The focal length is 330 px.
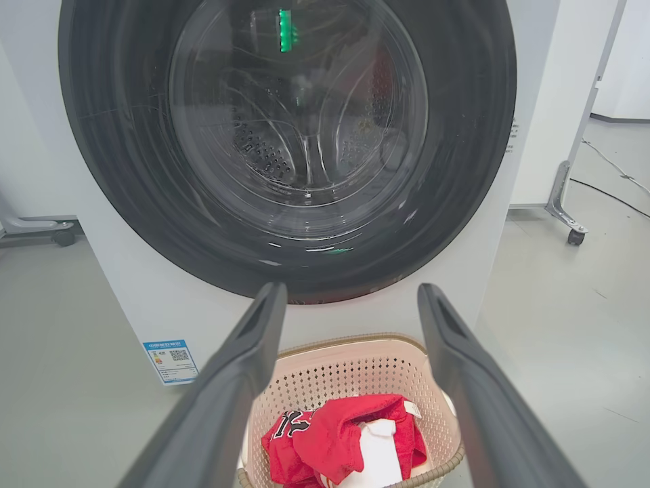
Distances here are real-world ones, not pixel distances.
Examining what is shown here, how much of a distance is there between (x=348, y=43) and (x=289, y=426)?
500 millimetres

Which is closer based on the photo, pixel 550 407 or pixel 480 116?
pixel 480 116

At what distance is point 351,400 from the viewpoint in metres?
0.442

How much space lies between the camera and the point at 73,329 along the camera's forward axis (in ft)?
2.469

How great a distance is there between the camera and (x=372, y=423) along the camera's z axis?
1.450ft

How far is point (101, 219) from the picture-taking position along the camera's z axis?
0.431 meters

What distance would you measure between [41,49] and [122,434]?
1.782 feet

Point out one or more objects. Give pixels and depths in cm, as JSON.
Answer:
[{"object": "washing machine", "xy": [128, 291], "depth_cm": 49.1}, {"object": "wheeled metal frame leg", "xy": [565, 217], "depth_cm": 103.3}, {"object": "cream basket", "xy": [344, 369], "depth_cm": 53.7}]

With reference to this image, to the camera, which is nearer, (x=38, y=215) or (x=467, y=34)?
(x=467, y=34)

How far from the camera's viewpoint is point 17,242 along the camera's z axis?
1059mm

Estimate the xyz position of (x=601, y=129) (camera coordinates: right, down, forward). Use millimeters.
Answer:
(2171, -899, 2328)

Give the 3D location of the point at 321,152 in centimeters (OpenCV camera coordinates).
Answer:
(-0.4, -12.3, 44.7)

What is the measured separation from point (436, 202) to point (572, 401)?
18.55 inches

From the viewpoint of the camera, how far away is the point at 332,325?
21.72 inches

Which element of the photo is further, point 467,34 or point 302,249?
point 302,249

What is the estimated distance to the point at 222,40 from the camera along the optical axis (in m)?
0.355

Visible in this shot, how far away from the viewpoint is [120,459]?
518mm

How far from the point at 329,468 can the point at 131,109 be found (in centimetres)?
43.7
